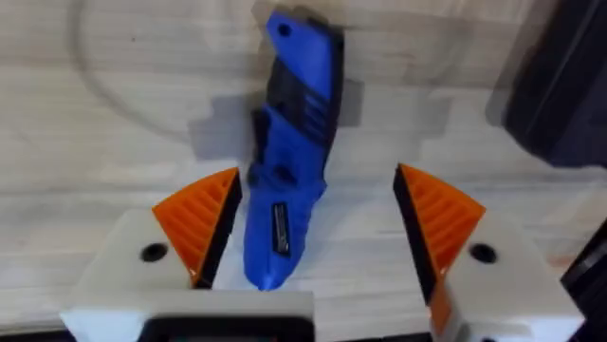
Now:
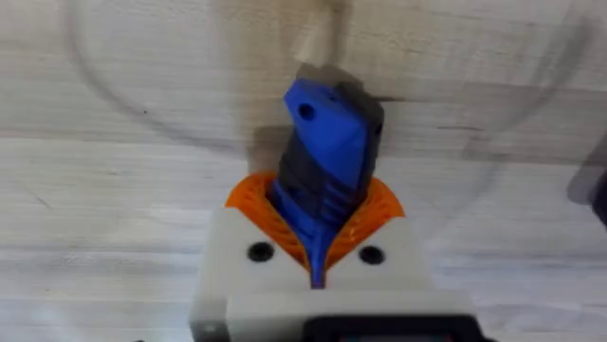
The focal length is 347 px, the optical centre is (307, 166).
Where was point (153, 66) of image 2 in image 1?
out of view
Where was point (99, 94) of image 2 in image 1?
[91, 21]
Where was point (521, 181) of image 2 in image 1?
[450, 105]
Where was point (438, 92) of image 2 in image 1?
[381, 23]
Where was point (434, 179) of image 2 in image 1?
[383, 103]
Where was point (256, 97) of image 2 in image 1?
[234, 25]
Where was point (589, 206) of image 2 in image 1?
[503, 128]
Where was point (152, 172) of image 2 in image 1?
[138, 102]
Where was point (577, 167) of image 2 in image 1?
[490, 91]
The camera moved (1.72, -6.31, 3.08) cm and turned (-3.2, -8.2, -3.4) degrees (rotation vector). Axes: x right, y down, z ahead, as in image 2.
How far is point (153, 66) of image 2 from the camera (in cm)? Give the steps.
Same point in image 1: out of view, so can't triangulate
Depth by eye ≈ 16.7 cm
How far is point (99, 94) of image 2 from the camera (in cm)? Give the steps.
Same point in image 1: (91, 21)
Lens distortion: small
Corrected for the turn = (91, 21) rotated by (3.2, 8.2, 3.4) degrees = (159, -1)
Parallax in y = -1 − 94 = -95 px
Pixels from centre = -1 − 166 = -167 px
Depth = (focal length × move down − pixels from centre × move ahead) ÷ parallax = (347 × (-6.31) − (-167) × 3.08) ÷ (-95) = (-2189.57 − (-514.36)) ÷ (-95) = -1675.21 ÷ (-95) = 17.6 cm
